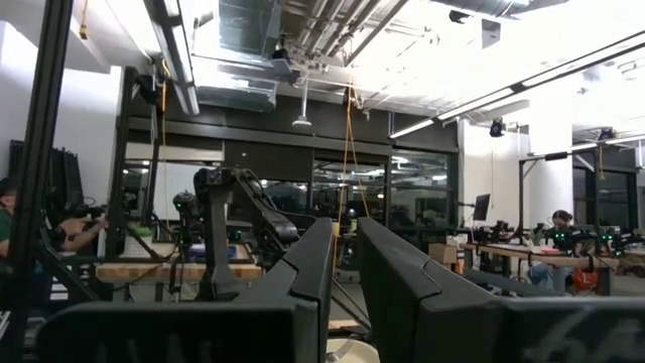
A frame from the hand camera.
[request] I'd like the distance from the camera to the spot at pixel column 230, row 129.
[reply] 515.8 cm
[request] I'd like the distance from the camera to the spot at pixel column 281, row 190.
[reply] 517.7 cm
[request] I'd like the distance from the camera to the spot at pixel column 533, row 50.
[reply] 334.1 cm
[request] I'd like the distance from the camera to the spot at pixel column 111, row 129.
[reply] 372.8 cm
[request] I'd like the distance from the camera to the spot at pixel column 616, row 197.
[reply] 468.5 cm
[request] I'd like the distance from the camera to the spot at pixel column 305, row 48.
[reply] 389.5 cm
